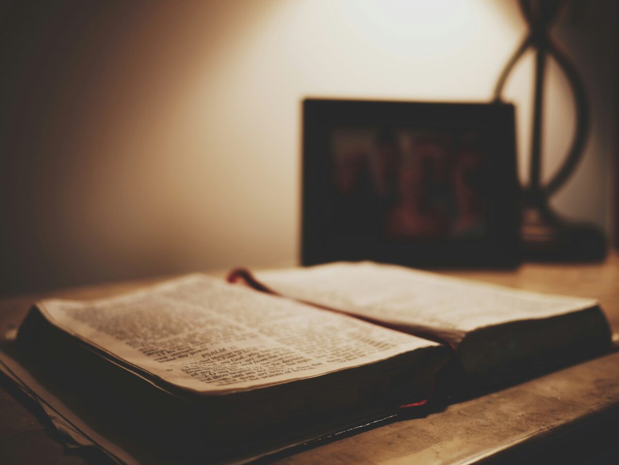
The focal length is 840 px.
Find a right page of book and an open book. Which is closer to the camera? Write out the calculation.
Right page of book: at (416, 297), depth ~ 52.2 cm
Open book: at (451, 315), depth ~ 46.9 cm
Depths: 46.9 < 52.2
Answer: open book
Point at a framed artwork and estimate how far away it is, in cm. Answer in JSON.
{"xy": [409, 183], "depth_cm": 74.9}
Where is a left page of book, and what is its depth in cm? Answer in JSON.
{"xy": [225, 336], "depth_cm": 43.7}
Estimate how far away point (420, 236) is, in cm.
74.5
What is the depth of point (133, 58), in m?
0.670
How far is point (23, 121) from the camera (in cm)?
62.8
